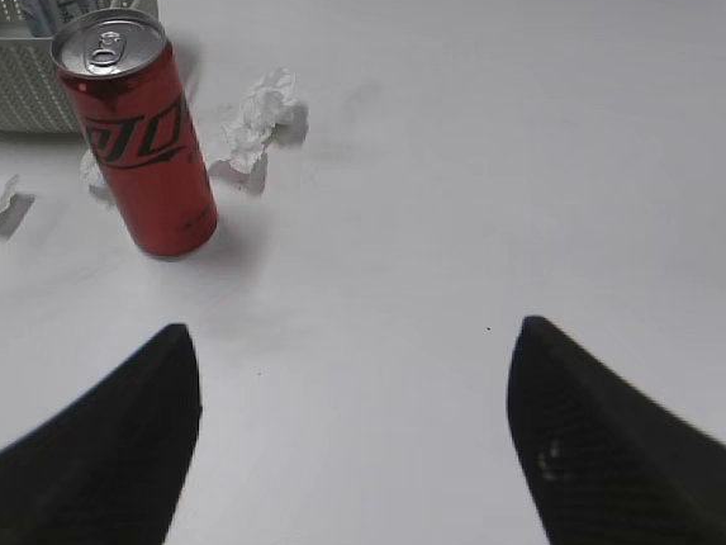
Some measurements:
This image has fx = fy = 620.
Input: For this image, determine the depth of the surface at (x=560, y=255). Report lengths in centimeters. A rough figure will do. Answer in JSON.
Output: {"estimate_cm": 39}
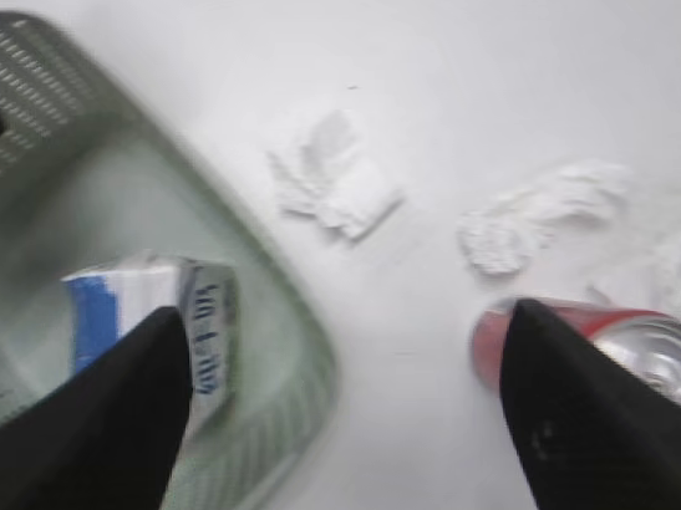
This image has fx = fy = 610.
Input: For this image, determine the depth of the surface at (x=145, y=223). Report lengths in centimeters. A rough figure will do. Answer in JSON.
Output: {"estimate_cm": 32}
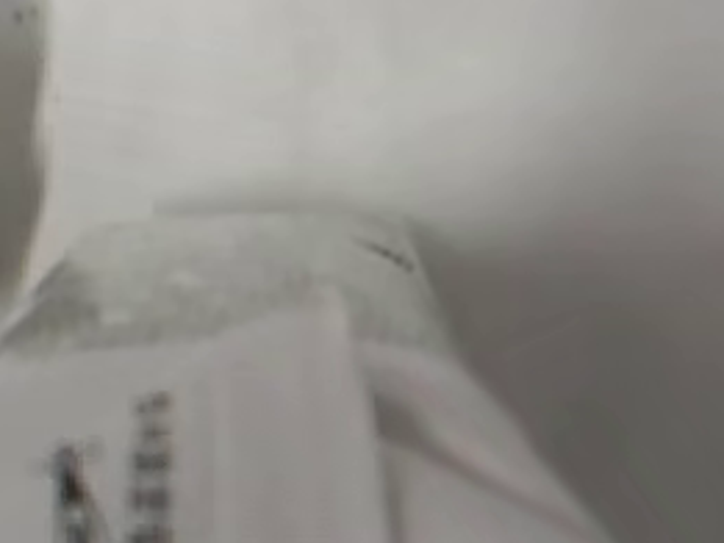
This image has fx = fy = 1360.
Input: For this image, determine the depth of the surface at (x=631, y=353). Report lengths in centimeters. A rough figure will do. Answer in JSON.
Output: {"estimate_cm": 17}
